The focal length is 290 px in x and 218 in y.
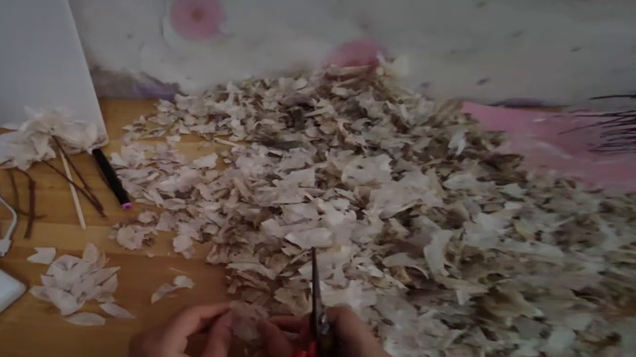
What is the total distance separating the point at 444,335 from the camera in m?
0.315

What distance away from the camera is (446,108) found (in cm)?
52.7

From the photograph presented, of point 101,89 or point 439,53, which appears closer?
point 101,89

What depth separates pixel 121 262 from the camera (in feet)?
0.881

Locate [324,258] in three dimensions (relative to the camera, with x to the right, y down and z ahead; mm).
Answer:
(6, 107, 315)

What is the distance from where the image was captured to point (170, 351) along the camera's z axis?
0.154 meters

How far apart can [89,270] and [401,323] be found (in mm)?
317

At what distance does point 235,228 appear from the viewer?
341 millimetres

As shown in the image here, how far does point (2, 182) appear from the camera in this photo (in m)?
0.286

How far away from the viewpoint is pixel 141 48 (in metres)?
0.424

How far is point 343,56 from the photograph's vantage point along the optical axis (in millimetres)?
540

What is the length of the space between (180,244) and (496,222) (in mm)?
355

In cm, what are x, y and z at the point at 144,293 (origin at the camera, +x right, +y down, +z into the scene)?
(-16.9, 15.9, 25.3)

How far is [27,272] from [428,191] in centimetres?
48.8

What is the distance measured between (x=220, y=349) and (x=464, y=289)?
0.237 metres

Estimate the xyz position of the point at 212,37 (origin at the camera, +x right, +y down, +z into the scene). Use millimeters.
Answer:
(-150, -271, 442)

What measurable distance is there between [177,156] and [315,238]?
0.814 feet

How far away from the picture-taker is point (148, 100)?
20.28 inches

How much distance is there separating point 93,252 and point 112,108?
37.0 centimetres
